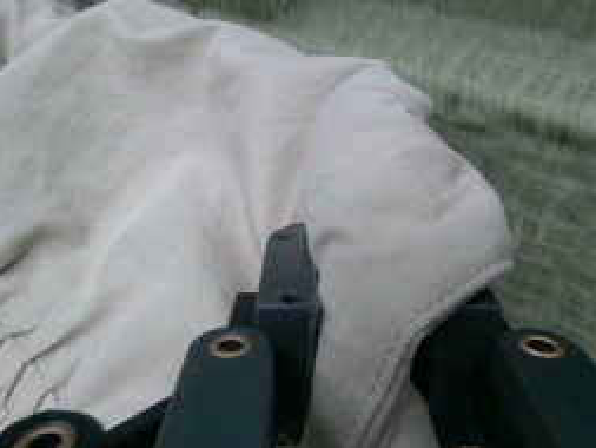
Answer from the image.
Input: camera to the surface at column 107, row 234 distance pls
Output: 0.155 m
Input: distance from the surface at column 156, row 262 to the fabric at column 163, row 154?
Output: 0.044 m
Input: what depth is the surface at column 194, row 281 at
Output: 0.117 m
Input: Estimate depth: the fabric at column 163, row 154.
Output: 0.158 m
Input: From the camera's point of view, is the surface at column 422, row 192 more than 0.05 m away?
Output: yes
